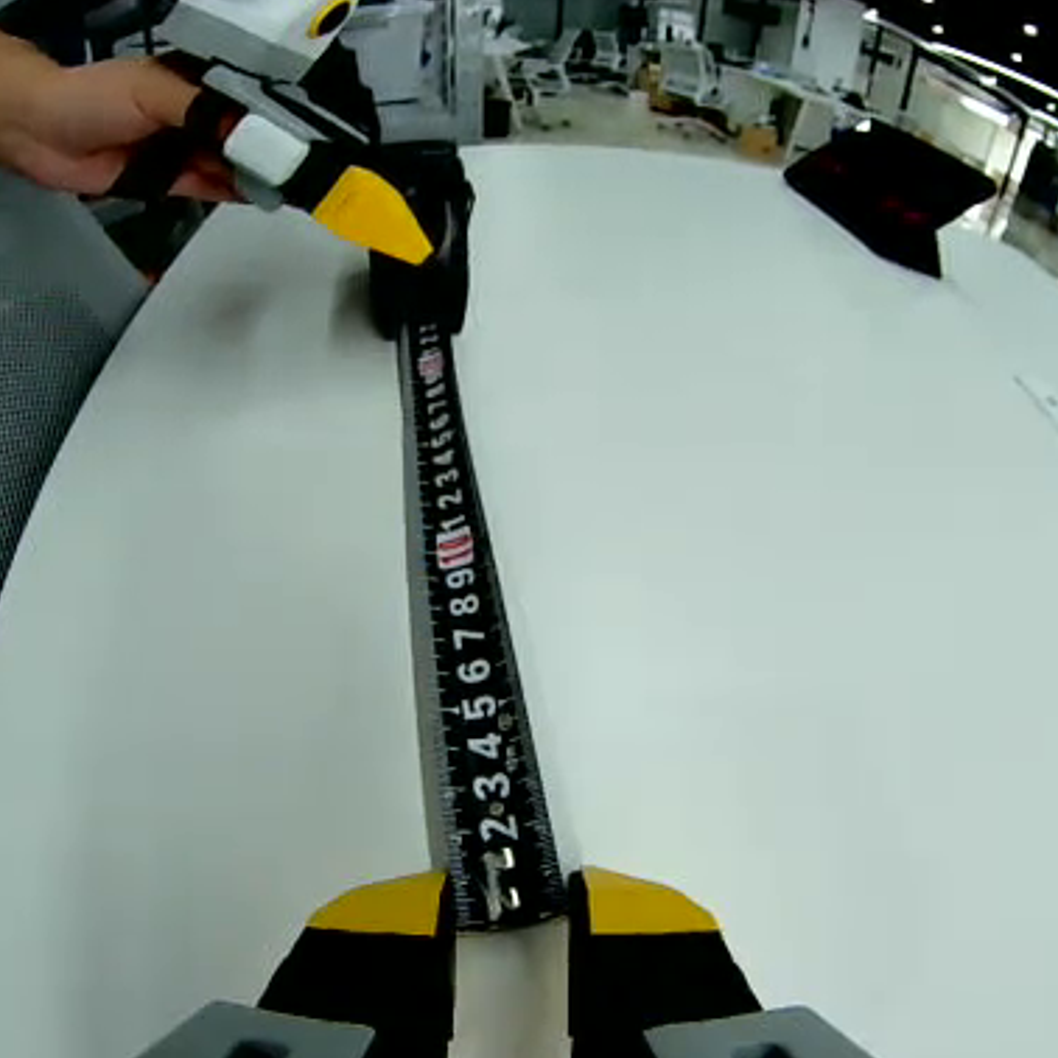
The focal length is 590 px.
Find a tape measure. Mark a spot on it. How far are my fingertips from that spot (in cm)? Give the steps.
Where the fingertips would meet: pixel (534, 846), depth ~ 12.5 cm
Tape measure: pixel (502, 866), depth ~ 11.3 cm
Ahead = object depth - fingertip depth = 11.3 - 12.5 = -1.2 cm
Right of the fingertips ~ -0.7 cm
Down from the fingertips ~ -0.1 cm
Total distance = sqrt(ahead**2 + right**2 + down**2) = sqrt((-1.2)**2 + (-0.7)**2 + (-0.1)**2) = 1.4 cm
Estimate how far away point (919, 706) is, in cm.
15.3
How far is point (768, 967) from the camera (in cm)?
11.4
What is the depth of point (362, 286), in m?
0.299
